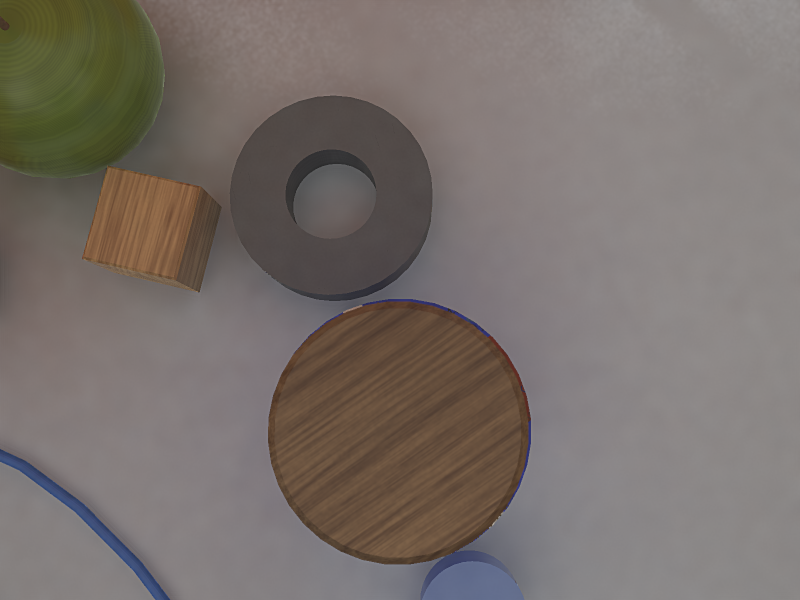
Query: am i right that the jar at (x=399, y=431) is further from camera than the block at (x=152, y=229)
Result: No
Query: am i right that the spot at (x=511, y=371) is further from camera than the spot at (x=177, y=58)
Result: No
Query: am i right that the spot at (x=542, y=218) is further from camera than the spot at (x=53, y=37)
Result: Yes
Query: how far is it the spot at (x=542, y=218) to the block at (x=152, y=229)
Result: Taking depth into account, the spot at (x=542, y=218) and the block at (x=152, y=229) are 13.9 cm apart.
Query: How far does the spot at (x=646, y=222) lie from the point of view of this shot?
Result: The distance from the camera to the spot at (x=646, y=222) is 32.7 cm.
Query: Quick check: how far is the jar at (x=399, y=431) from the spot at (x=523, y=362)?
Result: The real-world distance between the jar at (x=399, y=431) and the spot at (x=523, y=362) is approximately 11.3 cm.
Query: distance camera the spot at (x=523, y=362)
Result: Seen from the camera, the spot at (x=523, y=362) lies at a depth of 32.3 cm.
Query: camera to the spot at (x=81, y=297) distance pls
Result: The spot at (x=81, y=297) sits 33.0 cm from the camera.
